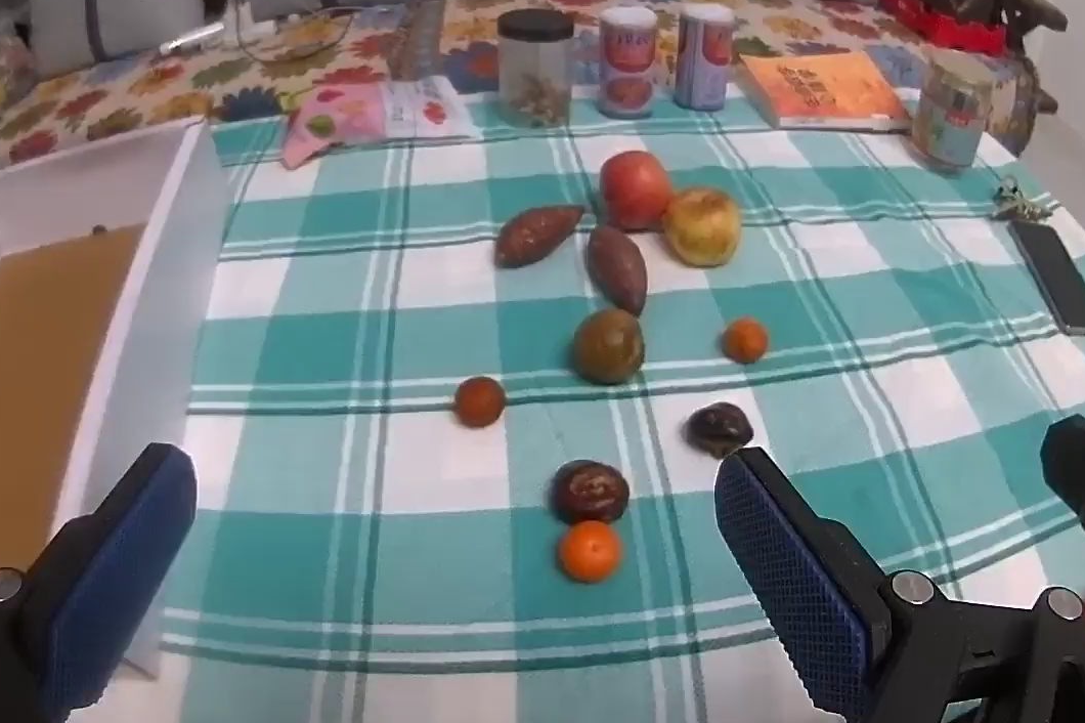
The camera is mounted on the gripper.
Which would a tape measure from the camera show a bigger reading for, the red apple or the dark brown round fruit at [588, 491]?

the red apple

In a camera coordinate system whose z axis points into the scene, would the dark brown round fruit at [588, 491] sit at a higher z than the red apple?

no

If you slide a card upward over the picture from the bottom, which of the red apple or the dark brown round fruit at [588, 491] disappears later?

the red apple

